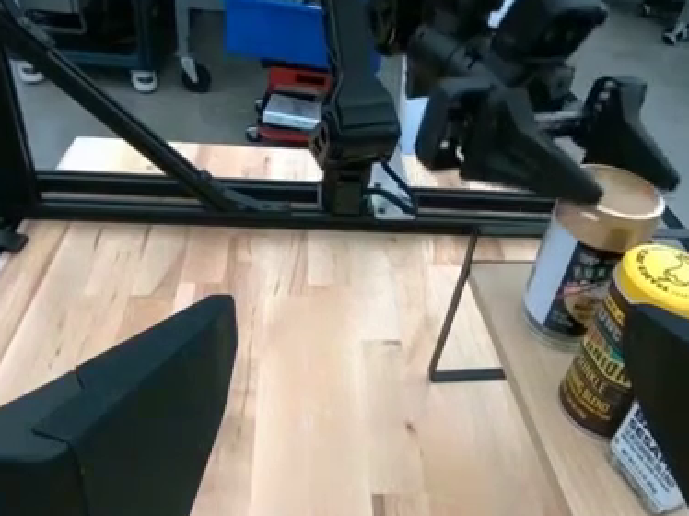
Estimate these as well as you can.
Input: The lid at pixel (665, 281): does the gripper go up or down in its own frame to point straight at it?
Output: down
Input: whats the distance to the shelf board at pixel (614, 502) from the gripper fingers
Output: approximately 26.6 centimetres
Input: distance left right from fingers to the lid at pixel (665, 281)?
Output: 13.2 centimetres right
